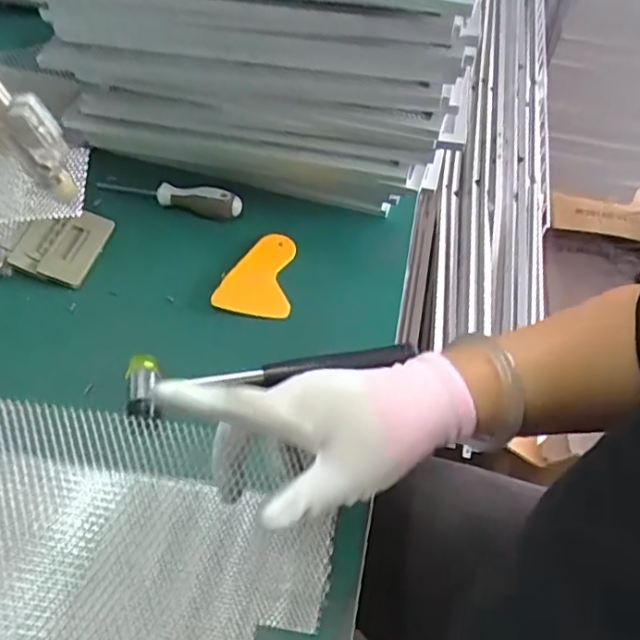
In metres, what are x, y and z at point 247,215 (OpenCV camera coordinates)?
(-0.075, -0.107, 0.644)

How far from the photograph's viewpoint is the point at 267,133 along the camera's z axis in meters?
0.56

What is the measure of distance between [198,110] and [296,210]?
0.490 ft

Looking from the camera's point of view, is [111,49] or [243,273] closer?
[111,49]

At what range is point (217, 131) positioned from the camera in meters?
0.57

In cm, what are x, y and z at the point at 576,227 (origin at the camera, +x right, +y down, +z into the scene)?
(47.6, -17.1, 115.7)

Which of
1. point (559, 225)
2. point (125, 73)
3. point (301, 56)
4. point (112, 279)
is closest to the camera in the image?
point (301, 56)

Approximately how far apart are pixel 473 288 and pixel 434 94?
580 millimetres

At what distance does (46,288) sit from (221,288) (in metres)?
0.17

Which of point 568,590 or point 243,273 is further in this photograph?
point 243,273

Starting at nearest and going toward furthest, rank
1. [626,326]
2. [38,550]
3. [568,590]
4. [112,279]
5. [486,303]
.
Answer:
[568,590] → [38,550] → [626,326] → [112,279] → [486,303]

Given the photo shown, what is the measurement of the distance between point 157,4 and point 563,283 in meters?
0.96

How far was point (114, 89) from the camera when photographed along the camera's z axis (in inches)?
22.15

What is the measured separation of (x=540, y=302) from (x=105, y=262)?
0.76 metres

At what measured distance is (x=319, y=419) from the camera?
1.154ft

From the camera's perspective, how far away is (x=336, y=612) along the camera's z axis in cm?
41.9

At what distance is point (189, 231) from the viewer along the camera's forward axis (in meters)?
0.63

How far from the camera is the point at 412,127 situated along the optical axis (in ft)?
1.73

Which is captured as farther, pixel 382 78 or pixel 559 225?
pixel 559 225

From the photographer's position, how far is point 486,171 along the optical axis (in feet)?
3.07

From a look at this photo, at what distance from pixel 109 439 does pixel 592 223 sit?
104.1 centimetres

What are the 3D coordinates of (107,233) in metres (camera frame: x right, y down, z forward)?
(-0.210, -0.086, 0.617)

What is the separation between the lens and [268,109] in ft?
1.76
